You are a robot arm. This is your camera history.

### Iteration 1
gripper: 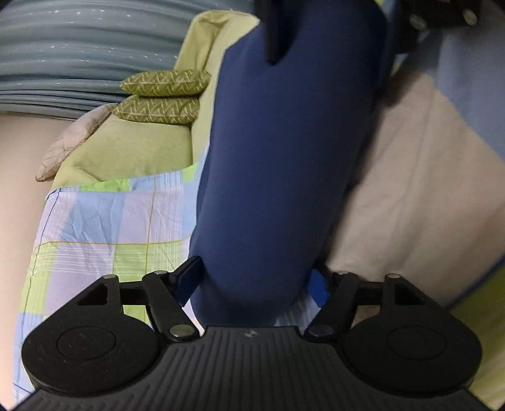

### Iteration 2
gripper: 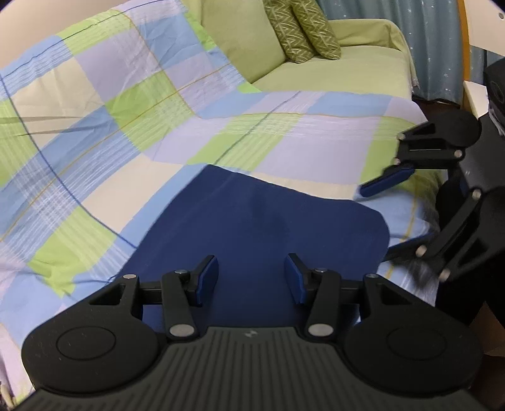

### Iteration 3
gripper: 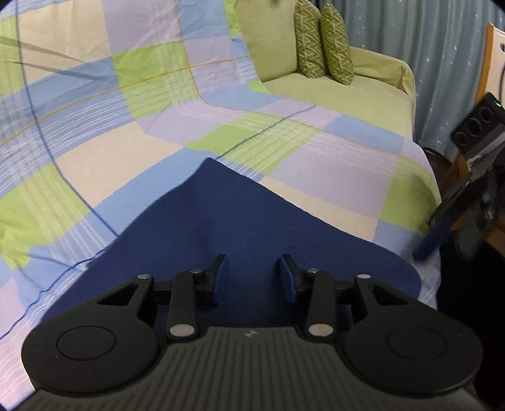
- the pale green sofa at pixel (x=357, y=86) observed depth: 848 mm
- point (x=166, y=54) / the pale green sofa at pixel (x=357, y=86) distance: 795 mm
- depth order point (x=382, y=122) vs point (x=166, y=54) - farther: point (x=382, y=122)
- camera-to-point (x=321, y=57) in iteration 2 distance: 866 mm
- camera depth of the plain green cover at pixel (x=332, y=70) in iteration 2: 703 mm
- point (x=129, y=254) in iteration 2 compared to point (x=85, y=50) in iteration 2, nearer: point (x=129, y=254) in iteration 2
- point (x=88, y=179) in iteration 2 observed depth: 380 mm
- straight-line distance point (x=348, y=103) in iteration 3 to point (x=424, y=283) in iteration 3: 630 mm
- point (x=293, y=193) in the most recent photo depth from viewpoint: 263 mm
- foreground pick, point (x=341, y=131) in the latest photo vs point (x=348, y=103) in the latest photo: point (x=341, y=131) in the latest photo
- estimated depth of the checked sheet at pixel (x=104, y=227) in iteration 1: 441 mm
